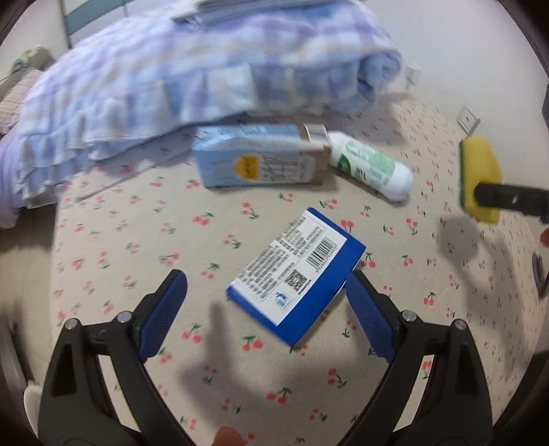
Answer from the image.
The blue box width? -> 5.6 cm
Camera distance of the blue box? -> 13.1 cm
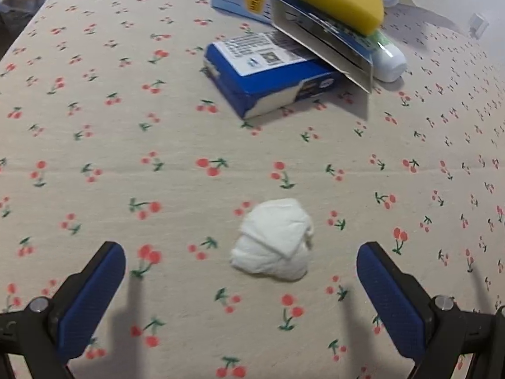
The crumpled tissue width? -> 3.4 cm
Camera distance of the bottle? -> 21.6 cm
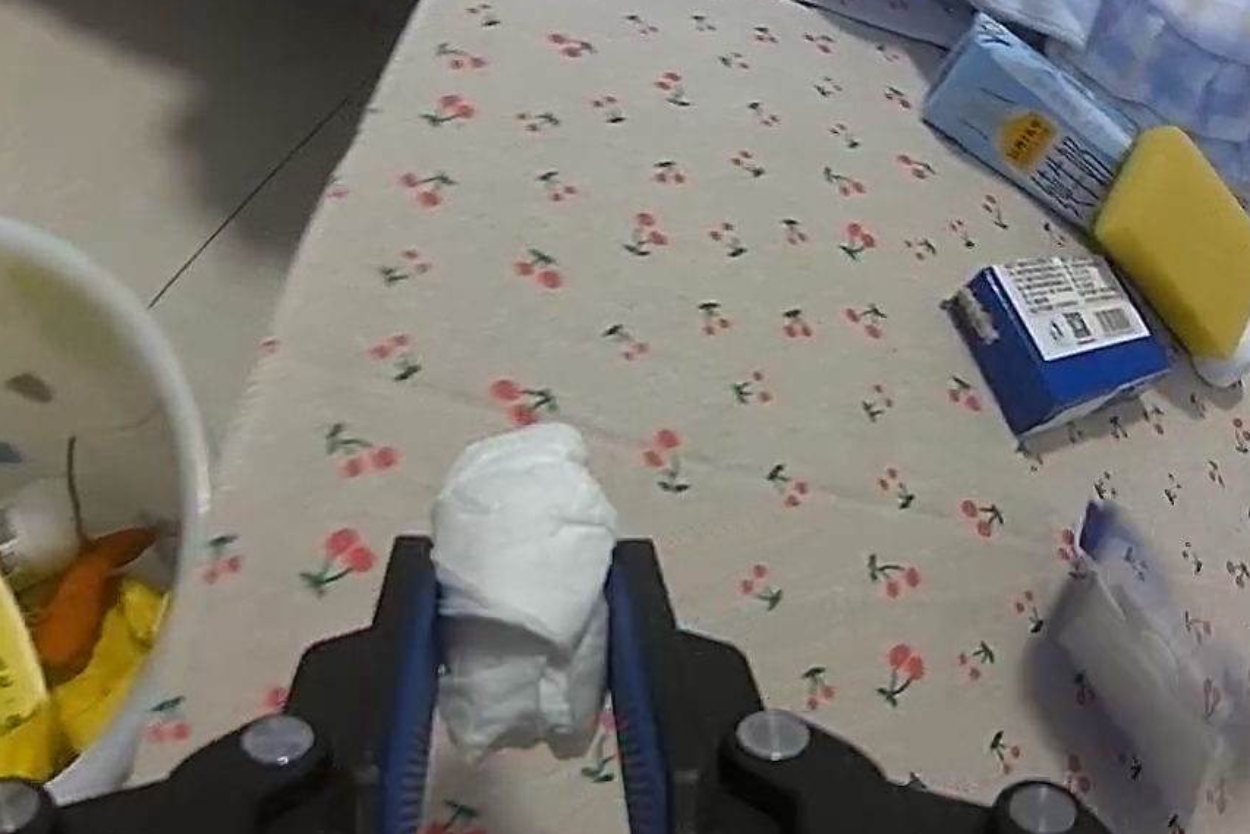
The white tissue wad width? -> 2.0 cm
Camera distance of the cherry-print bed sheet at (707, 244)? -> 28.7 cm
